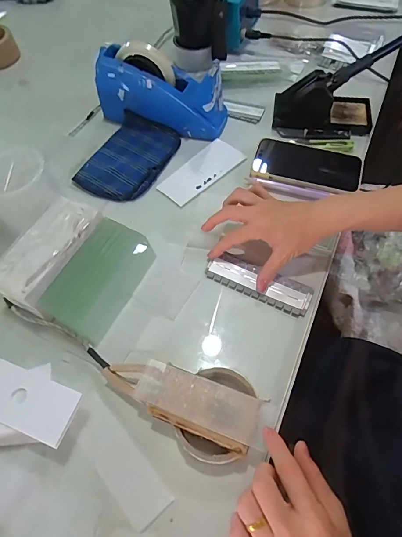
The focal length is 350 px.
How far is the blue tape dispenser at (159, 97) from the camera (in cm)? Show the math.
Edges: (94, 80), (225, 107)
Real size across the line of sight ~ 21.7 cm
Size in the image = sqrt((225 - 94)**2 + (107 - 80)**2) = 134 px
Depth = focal length * real size / size in the image = 350 * 21.7 / 134 = 56.7 cm
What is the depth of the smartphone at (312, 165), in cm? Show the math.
Edges: (254, 156), (360, 175)
Real size across the line of sight ~ 16.4 cm
Size in the image = sqrt((360 - 254)**2 + (175 - 156)**2) = 108 px
Depth = focal length * real size / size in the image = 350 * 16.4 / 108 = 53.1 cm
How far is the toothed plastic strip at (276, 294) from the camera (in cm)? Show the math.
Edges: (208, 261), (309, 304)
Real size across the line of sight ~ 14.1 cm
Size in the image = sqrt((309 - 208)**2 + (304 - 261)**2) = 110 px
Depth = focal length * real size / size in the image = 350 * 14.1 / 110 = 44.9 cm
